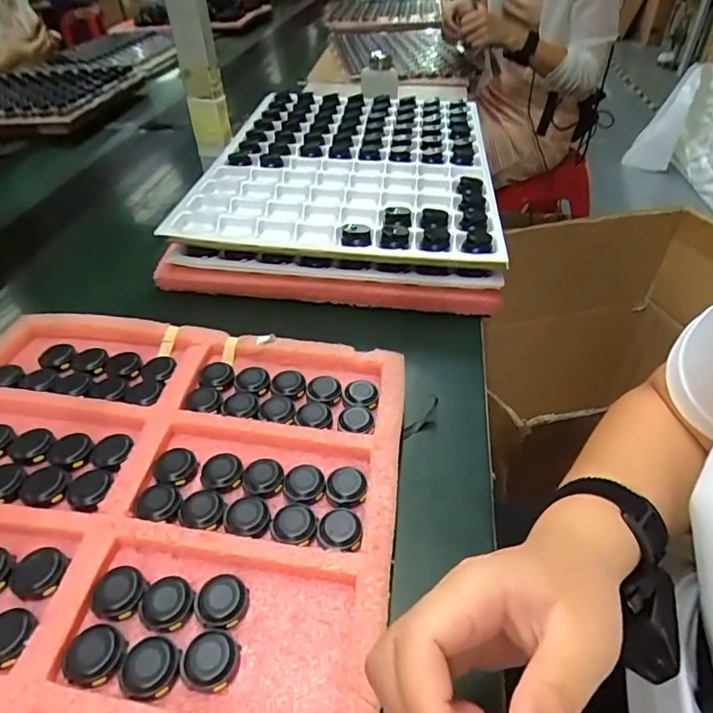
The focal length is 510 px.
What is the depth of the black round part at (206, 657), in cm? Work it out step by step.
Opposite edges: (210, 630), (210, 693)
Real size ≈ 3.5 cm
Size in the image = 693 − 630 = 63 px
Depth = focal length × real size / size in the image = 510 × 3.5 / 63 = 28.3 cm
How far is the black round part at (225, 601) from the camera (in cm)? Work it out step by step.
Opposite edges: (223, 574), (223, 629)
Real size ≈ 3.3 cm
Size in the image = 629 − 574 = 55 px
Depth = focal length × real size / size in the image = 510 × 3.3 / 55 = 30.6 cm
